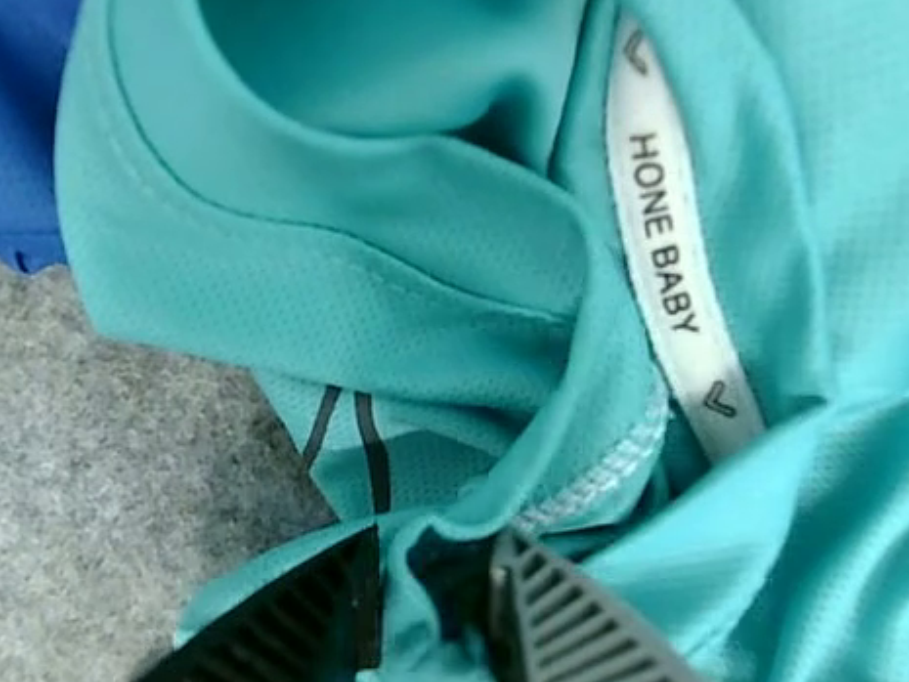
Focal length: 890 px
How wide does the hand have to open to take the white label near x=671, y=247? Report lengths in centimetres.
1.0 cm

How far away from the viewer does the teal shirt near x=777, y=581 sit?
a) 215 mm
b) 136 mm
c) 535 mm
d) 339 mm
b

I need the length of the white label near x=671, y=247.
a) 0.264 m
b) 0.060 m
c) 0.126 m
b

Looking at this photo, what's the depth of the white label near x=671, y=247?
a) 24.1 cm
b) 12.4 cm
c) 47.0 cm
b

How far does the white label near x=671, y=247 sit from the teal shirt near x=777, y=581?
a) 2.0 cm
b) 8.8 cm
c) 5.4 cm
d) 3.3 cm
c

